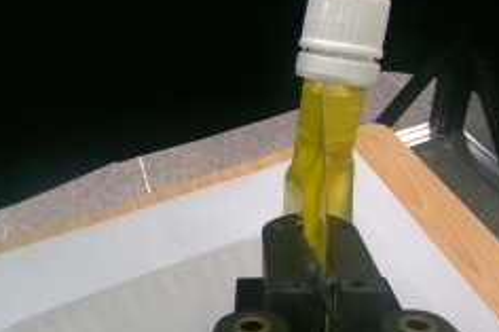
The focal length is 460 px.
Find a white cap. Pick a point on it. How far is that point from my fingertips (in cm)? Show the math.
Where the fingertips would meet: at (301, 252), depth ~ 11.2 cm
White cap: at (349, 7), depth ~ 9.8 cm
Ahead = object depth - fingertip depth = 9.8 - 11.2 = -1.4 cm
Right of the fingertips ~ 0.9 cm
Down from the fingertips ~ -5.3 cm
Total distance = sqrt(ahead**2 + right**2 + down**2) = sqrt((-1.4)**2 + 0.9**2 + (-5.3)**2) = 5.6 cm
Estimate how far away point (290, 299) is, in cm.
7.9
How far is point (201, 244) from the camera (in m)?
0.44
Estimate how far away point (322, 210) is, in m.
0.12
